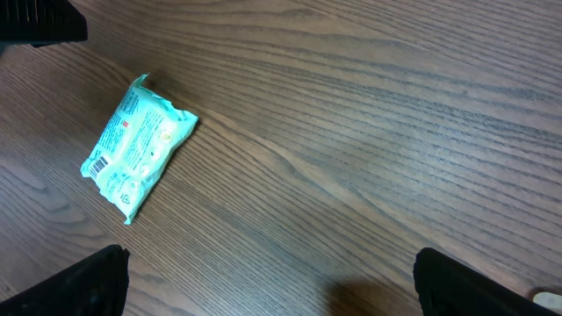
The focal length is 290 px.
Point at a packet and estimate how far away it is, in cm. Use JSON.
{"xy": [136, 147], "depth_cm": 26.1}
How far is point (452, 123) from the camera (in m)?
0.211
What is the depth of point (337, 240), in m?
0.228
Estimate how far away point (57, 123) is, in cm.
32.6
